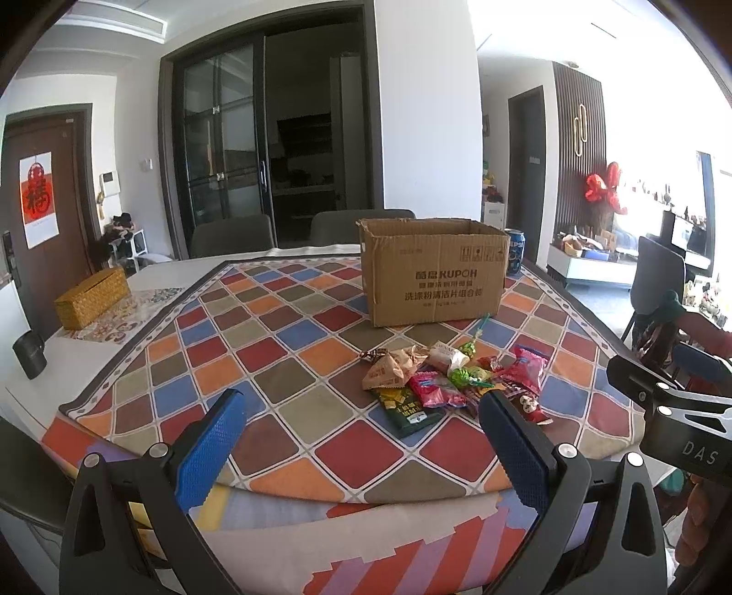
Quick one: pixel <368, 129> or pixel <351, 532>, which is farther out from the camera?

Between pixel <351, 532> and pixel <368, 129>, the more distant from the lens is pixel <368, 129>.

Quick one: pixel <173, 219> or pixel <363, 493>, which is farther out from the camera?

Between pixel <363, 493> and pixel <173, 219>, the more distant from the lens is pixel <173, 219>.

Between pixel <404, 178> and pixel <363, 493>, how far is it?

The distance from pixel <363, 493> to pixel <404, 178> is 158 cm.

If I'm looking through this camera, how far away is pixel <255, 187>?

In camera coordinates, pixel <255, 187> has a depth of 165 cm.

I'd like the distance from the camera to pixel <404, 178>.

Pixel <404, 178> appears at a camera distance of 147 cm.

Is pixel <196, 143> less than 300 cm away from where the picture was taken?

yes

